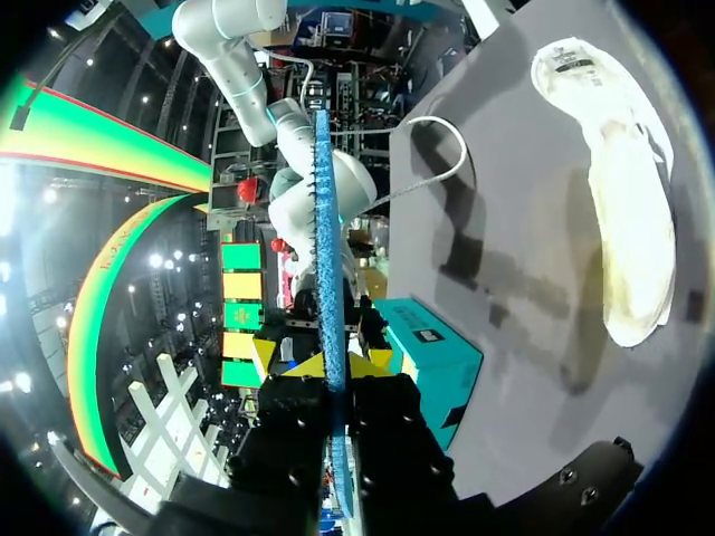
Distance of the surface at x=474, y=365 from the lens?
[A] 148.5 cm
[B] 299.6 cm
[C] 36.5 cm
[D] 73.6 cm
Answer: [C]
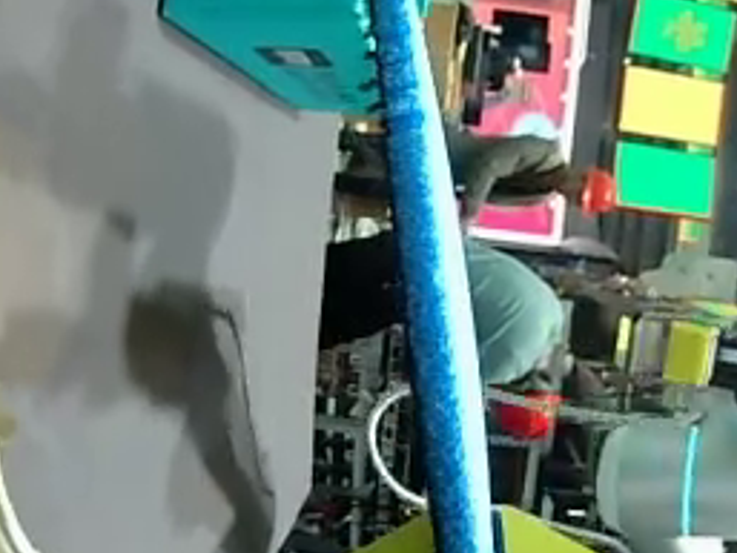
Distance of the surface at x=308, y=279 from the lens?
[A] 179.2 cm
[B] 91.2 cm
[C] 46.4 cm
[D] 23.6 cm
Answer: [B]
